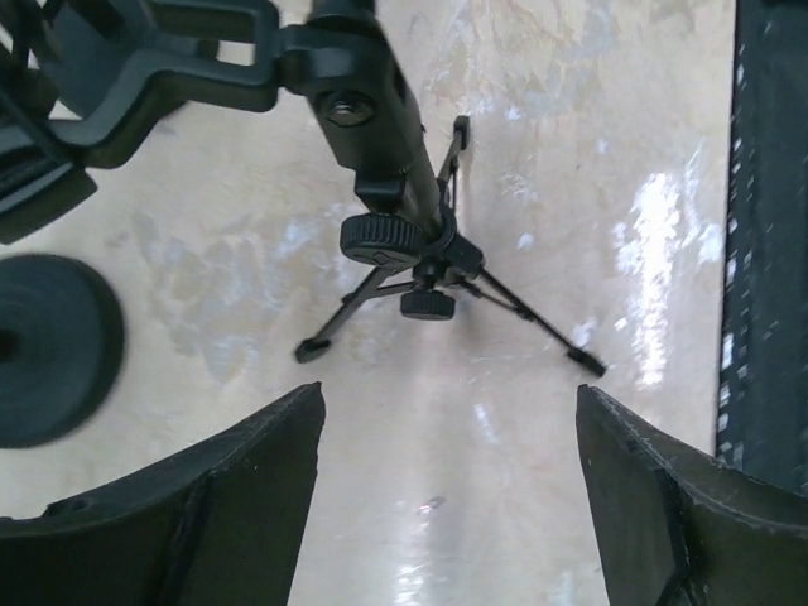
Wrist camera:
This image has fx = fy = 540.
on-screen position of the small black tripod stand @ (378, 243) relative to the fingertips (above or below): Above.
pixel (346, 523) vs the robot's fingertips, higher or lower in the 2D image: Lower.
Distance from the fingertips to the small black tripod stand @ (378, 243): 0.046 meters.
